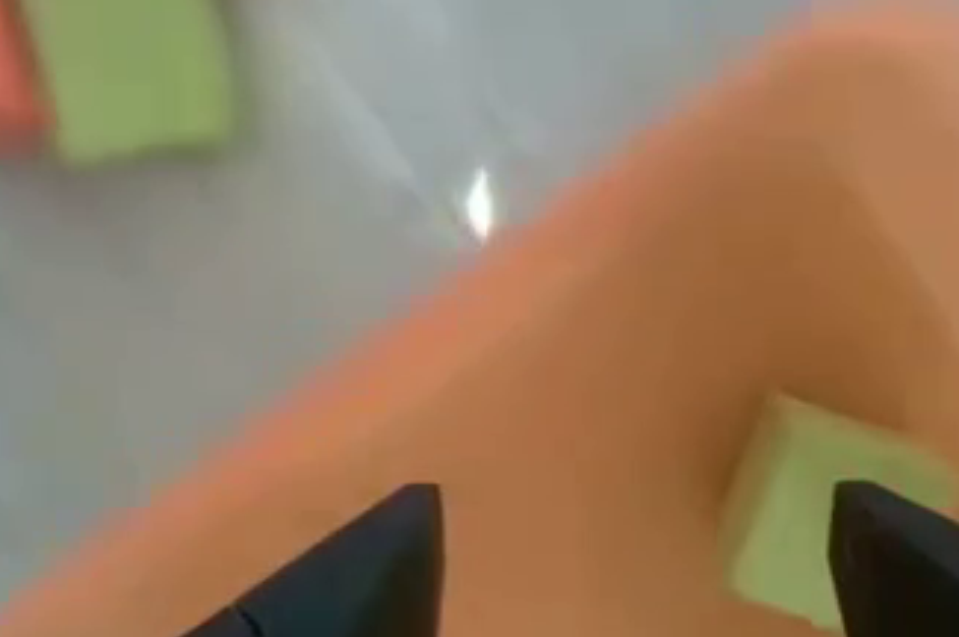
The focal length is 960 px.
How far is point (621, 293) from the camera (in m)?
0.184
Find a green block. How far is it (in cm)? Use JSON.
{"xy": [119, 7], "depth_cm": 17.2}
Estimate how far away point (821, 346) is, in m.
0.182
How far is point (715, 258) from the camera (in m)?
0.181
